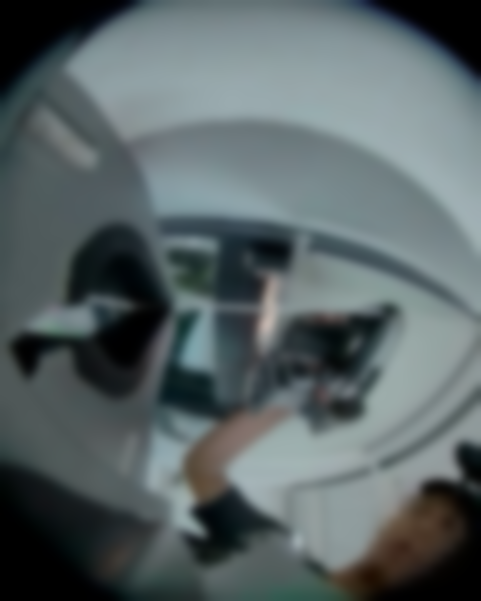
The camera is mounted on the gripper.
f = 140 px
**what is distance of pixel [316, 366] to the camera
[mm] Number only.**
133

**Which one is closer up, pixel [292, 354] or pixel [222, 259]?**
pixel [292, 354]

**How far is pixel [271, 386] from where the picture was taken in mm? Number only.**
123

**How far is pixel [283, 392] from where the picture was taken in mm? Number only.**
114

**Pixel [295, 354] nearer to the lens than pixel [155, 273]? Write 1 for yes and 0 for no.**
0

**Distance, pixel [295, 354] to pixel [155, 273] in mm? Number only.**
143

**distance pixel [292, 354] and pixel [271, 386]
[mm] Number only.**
40

